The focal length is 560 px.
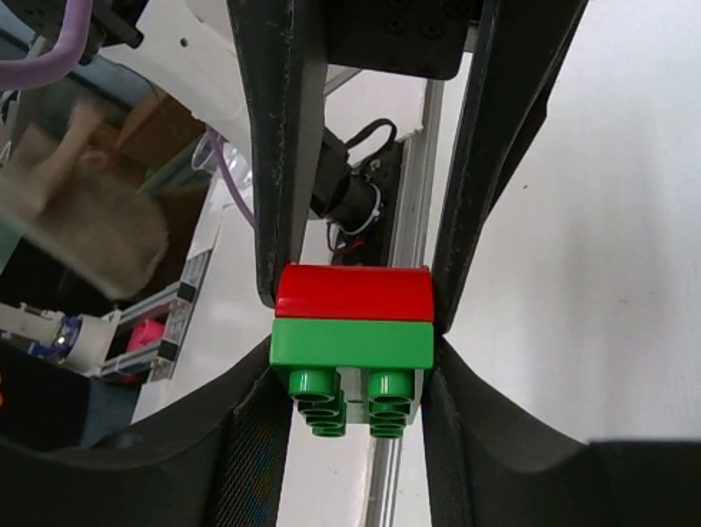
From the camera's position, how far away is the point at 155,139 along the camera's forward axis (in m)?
4.20

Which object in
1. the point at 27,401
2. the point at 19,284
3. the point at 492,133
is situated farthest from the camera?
the point at 19,284

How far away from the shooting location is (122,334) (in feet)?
3.75

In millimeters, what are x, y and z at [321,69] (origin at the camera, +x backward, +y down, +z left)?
(-137, -47, 7)

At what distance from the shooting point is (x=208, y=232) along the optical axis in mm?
1086

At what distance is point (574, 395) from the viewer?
0.39 metres

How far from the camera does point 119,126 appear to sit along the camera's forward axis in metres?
4.51

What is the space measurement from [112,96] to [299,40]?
4832 millimetres

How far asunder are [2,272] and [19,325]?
119.7 cm

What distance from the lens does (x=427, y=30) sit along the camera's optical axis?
151 millimetres

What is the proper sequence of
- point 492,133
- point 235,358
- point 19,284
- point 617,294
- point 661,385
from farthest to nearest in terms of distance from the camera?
point 19,284
point 235,358
point 617,294
point 661,385
point 492,133

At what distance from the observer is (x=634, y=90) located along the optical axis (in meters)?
0.46

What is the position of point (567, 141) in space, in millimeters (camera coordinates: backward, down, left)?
(-496, -110, -196)

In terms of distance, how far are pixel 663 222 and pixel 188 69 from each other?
1.232ft

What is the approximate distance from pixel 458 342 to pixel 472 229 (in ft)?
1.28

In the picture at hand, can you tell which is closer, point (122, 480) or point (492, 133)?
point (122, 480)

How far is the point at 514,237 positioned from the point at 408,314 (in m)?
0.41

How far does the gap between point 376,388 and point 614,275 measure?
1.146 feet

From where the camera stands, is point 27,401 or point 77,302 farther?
point 77,302

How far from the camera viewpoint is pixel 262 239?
0.405 ft

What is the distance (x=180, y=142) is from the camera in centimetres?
420.1

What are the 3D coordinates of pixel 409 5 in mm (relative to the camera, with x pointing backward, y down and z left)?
(-145, -67, -15)

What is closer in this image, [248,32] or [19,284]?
[248,32]
